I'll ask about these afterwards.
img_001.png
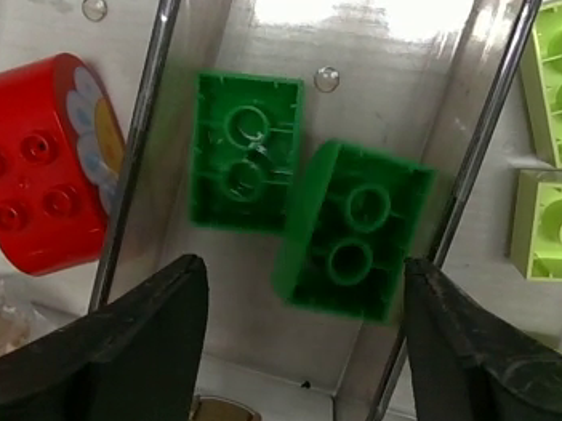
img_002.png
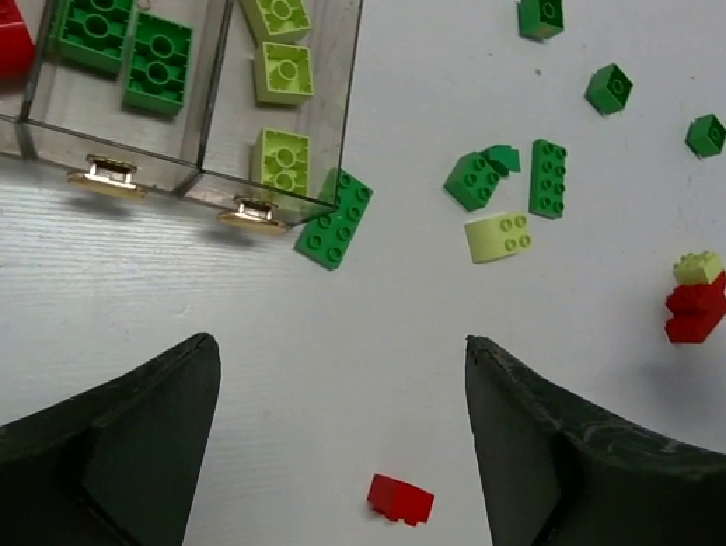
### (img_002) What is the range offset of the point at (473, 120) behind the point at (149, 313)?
approximately 13.2 cm

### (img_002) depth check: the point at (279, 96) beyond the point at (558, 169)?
no

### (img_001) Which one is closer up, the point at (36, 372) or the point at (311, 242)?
the point at (36, 372)

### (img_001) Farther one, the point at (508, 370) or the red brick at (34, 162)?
the red brick at (34, 162)

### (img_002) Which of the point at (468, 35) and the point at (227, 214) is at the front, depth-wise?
the point at (227, 214)

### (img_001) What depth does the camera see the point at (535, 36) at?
approximately 17.2 cm

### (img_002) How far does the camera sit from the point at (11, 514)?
approximately 6.2 cm

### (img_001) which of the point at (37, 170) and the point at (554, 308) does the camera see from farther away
the point at (554, 308)

